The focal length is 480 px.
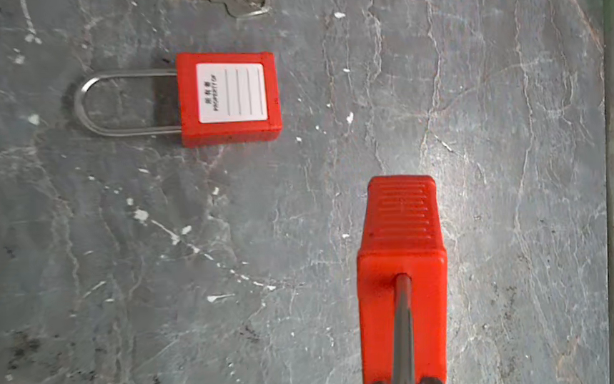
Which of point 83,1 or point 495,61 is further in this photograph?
point 495,61

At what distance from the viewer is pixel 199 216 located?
0.812 ft

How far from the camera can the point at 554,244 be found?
28.5 cm

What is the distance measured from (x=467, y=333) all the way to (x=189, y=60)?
7.77 inches

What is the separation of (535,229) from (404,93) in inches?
4.51

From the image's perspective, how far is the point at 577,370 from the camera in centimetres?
27.6

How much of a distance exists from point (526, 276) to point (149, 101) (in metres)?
0.228

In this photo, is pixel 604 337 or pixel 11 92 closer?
pixel 11 92

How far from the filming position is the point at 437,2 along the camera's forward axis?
11.52 inches

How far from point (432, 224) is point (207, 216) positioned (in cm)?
15.2

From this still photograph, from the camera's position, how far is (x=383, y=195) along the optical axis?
0.134 meters

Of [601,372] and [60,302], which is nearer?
[60,302]

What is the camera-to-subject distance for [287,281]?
251mm

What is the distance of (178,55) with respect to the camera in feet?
0.774

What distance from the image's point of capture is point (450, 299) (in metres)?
0.266

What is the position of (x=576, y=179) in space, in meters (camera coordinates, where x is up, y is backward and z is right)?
(0.007, -0.296, 0.181)

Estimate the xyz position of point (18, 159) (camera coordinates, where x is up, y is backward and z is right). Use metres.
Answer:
(0.015, -0.237, -0.120)

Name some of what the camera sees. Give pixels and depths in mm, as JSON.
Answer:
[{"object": "red padlock", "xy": [400, 269], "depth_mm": 106}]
